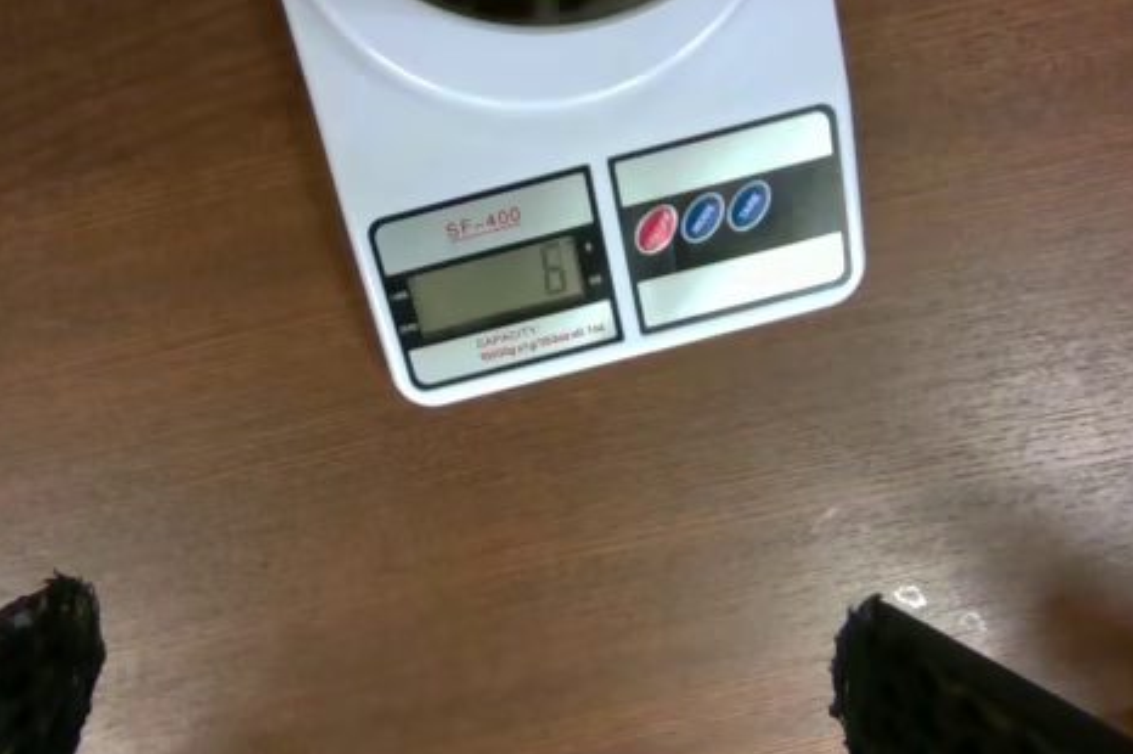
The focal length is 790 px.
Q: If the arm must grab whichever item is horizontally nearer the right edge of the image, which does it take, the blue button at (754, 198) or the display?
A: The blue button.
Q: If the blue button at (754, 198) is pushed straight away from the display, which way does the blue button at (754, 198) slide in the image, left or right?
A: Right.
